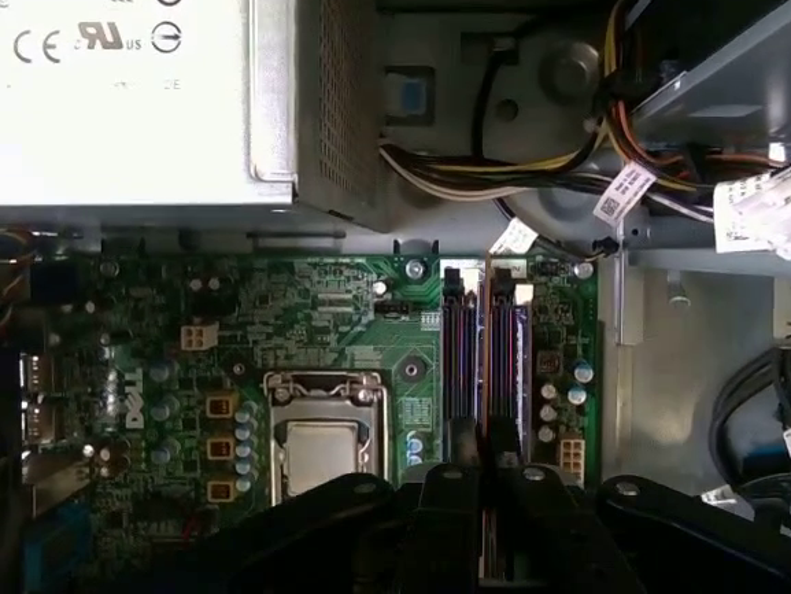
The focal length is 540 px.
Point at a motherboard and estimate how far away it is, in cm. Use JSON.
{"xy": [202, 388], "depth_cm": 23.5}
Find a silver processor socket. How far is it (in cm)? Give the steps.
Location: (331, 423)
Edges: (270, 438), (387, 430)
Size in the image = √((387 - 270)² + (438 - 430)²) = 117 px
Real size ≈ 5.0 cm
Distance from the camera = focal length · real size / size in the image = 540 · 5.0 / 117 = 23.1 cm
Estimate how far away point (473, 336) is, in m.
0.226
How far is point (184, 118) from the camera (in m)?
0.089
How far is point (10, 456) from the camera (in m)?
0.181
